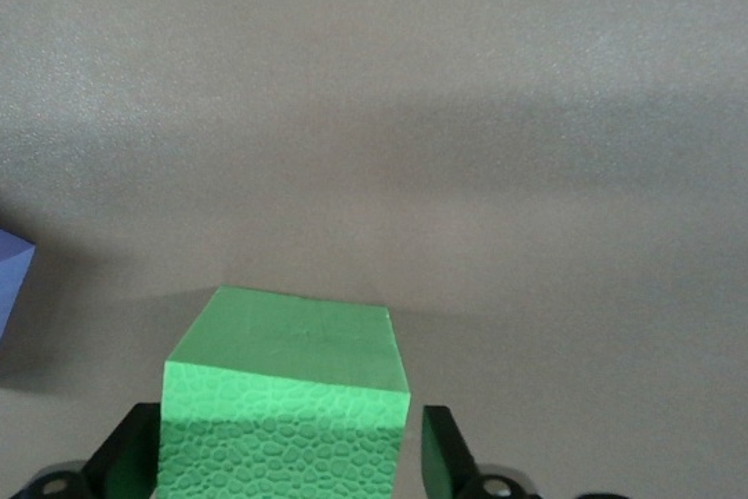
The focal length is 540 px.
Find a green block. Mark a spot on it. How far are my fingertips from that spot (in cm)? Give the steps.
Where the fingertips would meet: at (290, 443), depth ≈ 16.4 cm
Green block: at (284, 404), depth ≈ 13.0 cm
Ahead = object depth - fingertip depth = 13.0 - 16.4 = -3.4 cm
Right of the fingertips ≈ 0.1 cm
Down from the fingertips ≈ -2.2 cm
Distance = √(ahead² + right² + down²) = √((-3.4)² + 0.1² + (-2.2)²) = 4.1 cm
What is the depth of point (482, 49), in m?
0.17
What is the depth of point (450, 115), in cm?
17.4
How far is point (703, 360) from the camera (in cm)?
19.2
